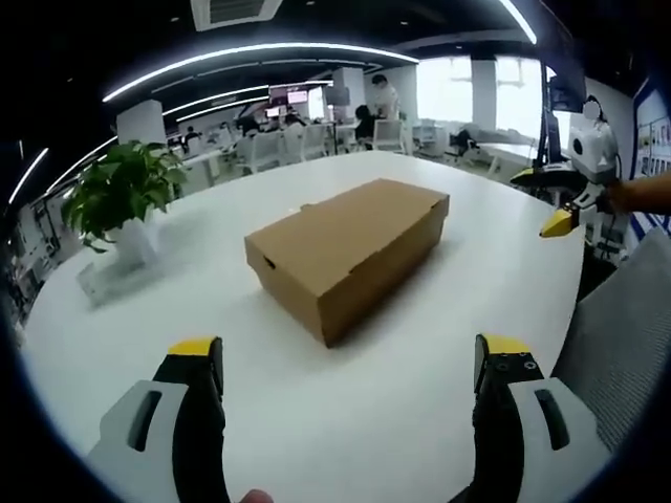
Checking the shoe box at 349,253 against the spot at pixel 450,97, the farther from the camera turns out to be the spot at pixel 450,97.
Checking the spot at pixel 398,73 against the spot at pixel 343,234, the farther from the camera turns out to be the spot at pixel 398,73.
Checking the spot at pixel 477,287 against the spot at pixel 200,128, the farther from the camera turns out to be the spot at pixel 200,128.
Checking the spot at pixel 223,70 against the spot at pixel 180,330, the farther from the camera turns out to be the spot at pixel 223,70.
